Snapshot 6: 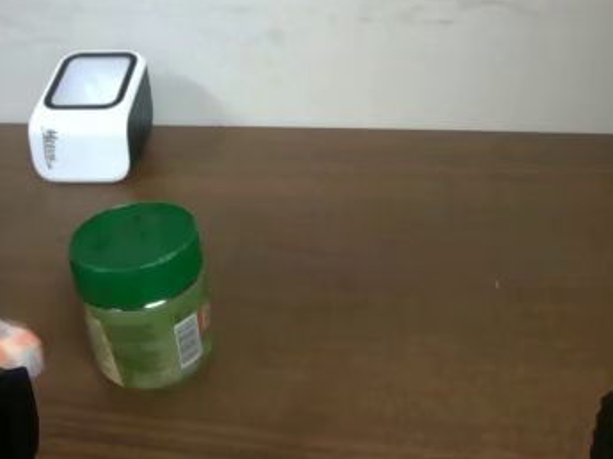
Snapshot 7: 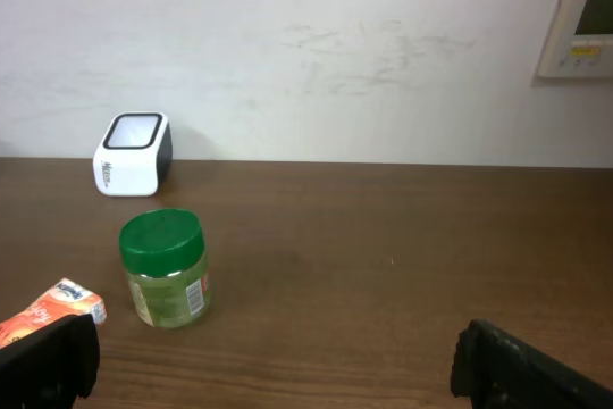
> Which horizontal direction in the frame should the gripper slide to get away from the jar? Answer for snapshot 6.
right
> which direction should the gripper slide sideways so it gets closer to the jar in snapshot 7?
left
